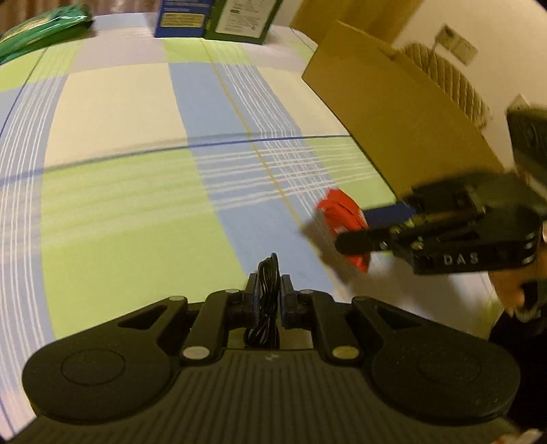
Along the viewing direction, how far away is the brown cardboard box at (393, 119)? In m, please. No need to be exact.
It's roughly 0.29 m from the lens.
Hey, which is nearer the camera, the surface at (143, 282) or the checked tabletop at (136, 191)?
Should be the surface at (143, 282).
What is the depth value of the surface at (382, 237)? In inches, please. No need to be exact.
It's roughly 7 in from the lens.
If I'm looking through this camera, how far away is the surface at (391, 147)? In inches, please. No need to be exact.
Approximately 12 in.
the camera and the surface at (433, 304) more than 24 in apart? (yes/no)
No
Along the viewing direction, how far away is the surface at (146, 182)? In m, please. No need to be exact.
Close to 0.19 m.
